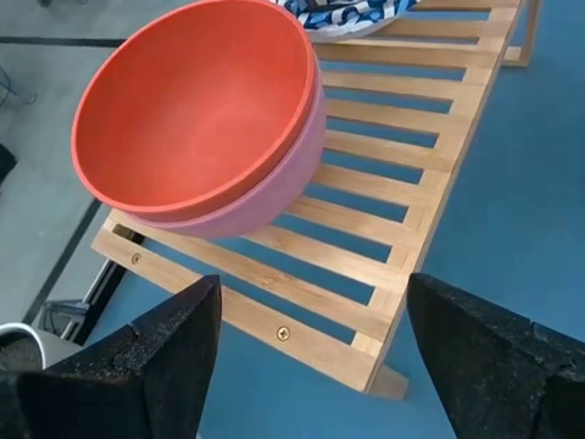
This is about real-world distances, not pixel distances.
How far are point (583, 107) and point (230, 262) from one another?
15.42 inches

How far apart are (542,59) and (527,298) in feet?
0.90

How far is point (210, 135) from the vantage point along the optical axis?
27.8 centimetres

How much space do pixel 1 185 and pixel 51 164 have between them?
0.40 metres

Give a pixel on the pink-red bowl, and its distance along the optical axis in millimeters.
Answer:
(194, 116), 278 millimeters

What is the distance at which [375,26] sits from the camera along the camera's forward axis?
0.27m

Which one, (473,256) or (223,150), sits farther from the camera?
(473,256)

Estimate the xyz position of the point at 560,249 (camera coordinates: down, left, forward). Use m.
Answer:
(0.027, -0.241, 0.363)

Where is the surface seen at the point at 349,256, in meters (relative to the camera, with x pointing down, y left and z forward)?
(0.023, -0.034, 0.244)

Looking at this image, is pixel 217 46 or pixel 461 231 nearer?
pixel 217 46

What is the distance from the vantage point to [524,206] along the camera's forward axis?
0.39 meters

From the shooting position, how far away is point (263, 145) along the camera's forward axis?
0.869ft

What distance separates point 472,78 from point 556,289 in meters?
0.21

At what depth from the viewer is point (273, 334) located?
0.786ft

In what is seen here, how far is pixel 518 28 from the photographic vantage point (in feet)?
1.55

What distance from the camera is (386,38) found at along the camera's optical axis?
0.31 metres

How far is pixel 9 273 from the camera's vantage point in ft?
6.36
